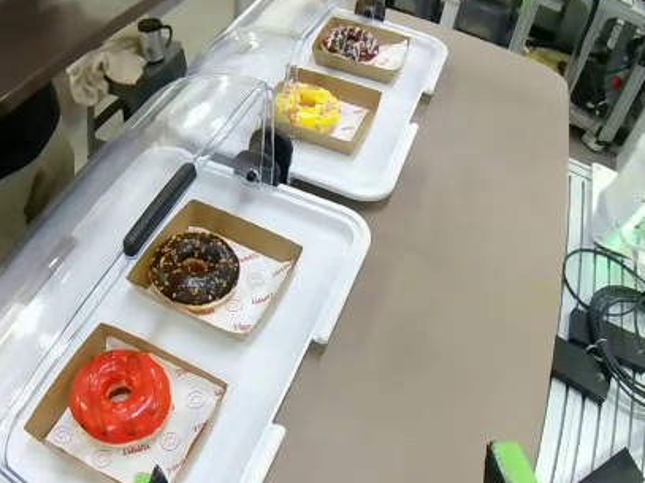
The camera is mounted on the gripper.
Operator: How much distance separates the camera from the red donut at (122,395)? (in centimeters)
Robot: 47.9 cm
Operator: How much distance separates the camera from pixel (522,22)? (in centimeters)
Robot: 228.6 cm
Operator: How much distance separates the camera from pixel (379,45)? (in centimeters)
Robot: 95.8 cm
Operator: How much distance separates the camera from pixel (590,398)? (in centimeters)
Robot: 75.3 cm
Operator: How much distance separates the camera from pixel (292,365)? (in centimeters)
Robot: 54.1 cm
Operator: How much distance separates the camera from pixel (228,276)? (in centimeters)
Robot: 58.0 cm
